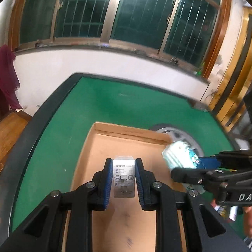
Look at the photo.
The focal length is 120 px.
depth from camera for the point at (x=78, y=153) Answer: 0.241 meters
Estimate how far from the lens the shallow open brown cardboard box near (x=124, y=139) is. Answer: 0.297 meters
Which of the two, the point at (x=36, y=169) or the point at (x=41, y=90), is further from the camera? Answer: the point at (x=41, y=90)
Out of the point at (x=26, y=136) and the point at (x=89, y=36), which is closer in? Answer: the point at (x=26, y=136)
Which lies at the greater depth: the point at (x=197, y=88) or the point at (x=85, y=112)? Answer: the point at (x=197, y=88)
